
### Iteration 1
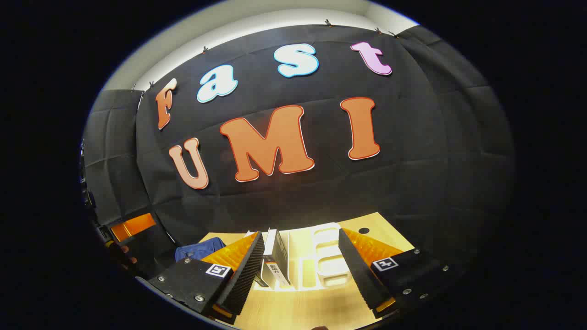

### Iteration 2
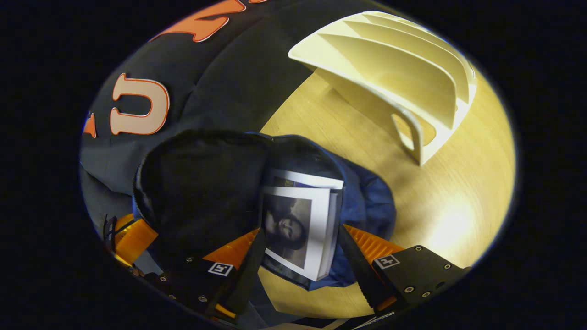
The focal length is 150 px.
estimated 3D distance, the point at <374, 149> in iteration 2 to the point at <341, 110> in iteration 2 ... 14.2cm
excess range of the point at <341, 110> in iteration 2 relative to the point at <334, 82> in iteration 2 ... 13.0cm
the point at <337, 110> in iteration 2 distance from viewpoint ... 31.1cm
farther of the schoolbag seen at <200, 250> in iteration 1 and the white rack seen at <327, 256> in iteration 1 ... the schoolbag
